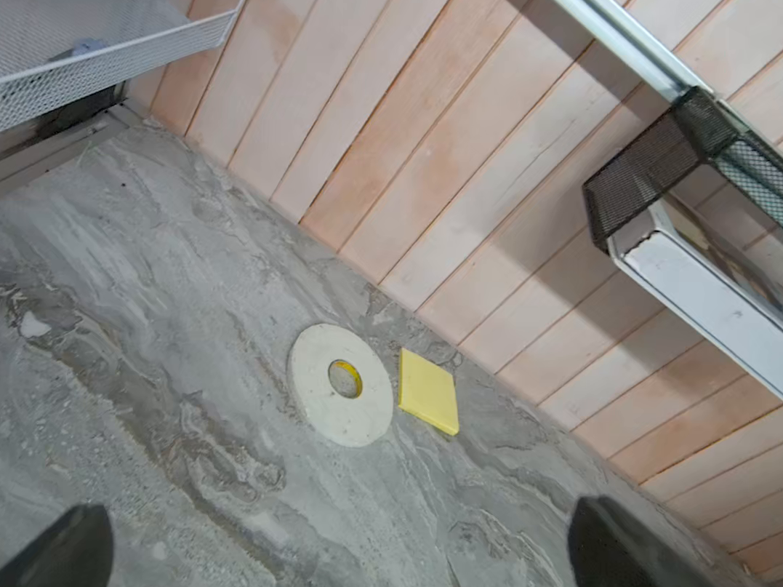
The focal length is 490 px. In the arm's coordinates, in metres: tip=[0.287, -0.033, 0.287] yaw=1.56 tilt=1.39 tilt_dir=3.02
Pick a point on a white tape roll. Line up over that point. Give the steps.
White tape roll: at (350, 422)
Spot straight below the gripper: below the picture
Offset right in the picture ≈ 0.177 m
Offset up in the picture ≈ 0.215 m
Picture right, in the arm's axes = (cos(yaw), sin(yaw)) = (cos(1.56), sin(1.56)) = (0.011, 1.000)
Picture up, in the arm's axes = (-sin(yaw), cos(yaw)) = (-1.000, 0.011)
Move = offset right × picture right + offset up × picture up = 0.177 × (0.011, 1.000) + 0.215 × (-1.000, 0.011) = (-0.213, 0.179) m
New position = tip + move = (0.287, -0.033) + (-0.213, 0.179) = (0.074, 0.146) m
Length of the move = √((-0.213)² + 0.179²) = 0.278 m
Lined up to begin with (within 0.02 m)? 0.278 ≥ 0.02, so no
